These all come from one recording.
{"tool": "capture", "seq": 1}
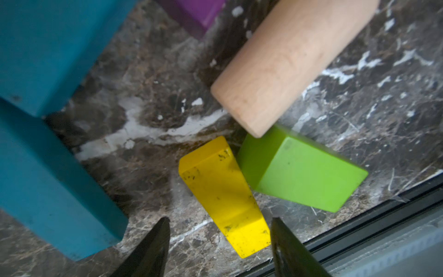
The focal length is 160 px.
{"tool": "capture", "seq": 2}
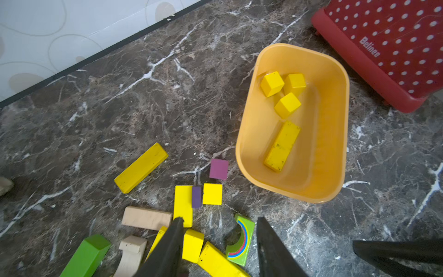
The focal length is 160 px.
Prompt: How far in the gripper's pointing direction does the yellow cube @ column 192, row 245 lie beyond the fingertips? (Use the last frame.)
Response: 7.5cm in the pointing direction.

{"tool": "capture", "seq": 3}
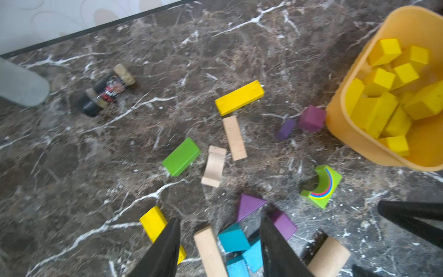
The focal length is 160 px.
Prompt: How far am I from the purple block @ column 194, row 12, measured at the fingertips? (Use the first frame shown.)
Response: 9.9cm from the fingertips.

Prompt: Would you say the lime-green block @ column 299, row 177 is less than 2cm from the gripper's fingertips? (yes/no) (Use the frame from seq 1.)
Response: no

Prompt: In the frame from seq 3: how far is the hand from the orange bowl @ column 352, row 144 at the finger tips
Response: About 27.4cm from the orange bowl @ column 352, row 144.

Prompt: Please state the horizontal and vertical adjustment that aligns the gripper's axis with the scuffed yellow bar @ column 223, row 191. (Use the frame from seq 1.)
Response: 0.2cm right and 2.1cm up should do it.

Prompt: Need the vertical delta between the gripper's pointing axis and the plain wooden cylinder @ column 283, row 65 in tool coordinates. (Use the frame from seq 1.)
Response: Nudge it 8.5cm up.

